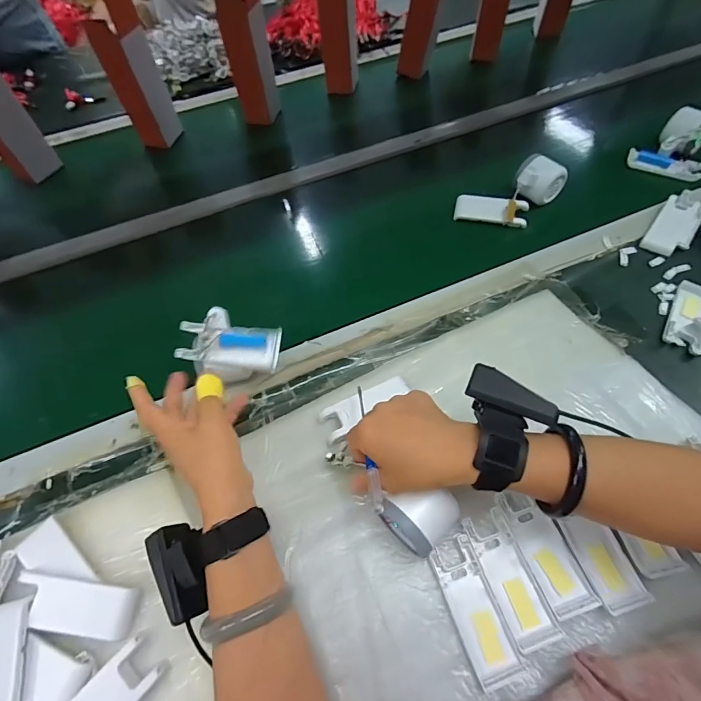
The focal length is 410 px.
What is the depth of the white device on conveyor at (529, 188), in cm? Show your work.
Endpoints: (456, 221), (559, 163)
Actual size ~ 17.3 cm
Size in the image = sqrt((559 - 456)**2 + (221 - 163)**2) = 118 px
Distance from the camera = focal length * actual size / size in the image = 410 * 17.3 / 118 = 60.1 cm
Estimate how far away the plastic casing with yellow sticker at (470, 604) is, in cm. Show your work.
Endpoints: (443, 543), (503, 686)
Actual size ~ 13.2 cm
Size in the image = sqrt((503 - 443)**2 + (686 - 543)**2) = 155 px
Distance from the camera = focal length * actual size / size in the image = 410 * 13.2 / 155 = 34.9 cm
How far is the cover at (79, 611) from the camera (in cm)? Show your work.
Endpoints: (19, 581), (139, 600)
Actual size ~ 10.2 cm
Size in the image = sqrt((139 - 19)**2 + (600 - 581)**2) = 121 px
Distance from the camera = focal length * actual size / size in the image = 410 * 10.2 / 121 = 34.6 cm
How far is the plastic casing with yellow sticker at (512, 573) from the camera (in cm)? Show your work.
Endpoints: (469, 517), (537, 650)
Actual size ~ 12.9 cm
Size in the image = sqrt((537 - 469)**2 + (650 - 517)**2) = 149 px
Distance from the camera = focal length * actual size / size in the image = 410 * 12.9 / 149 = 35.5 cm
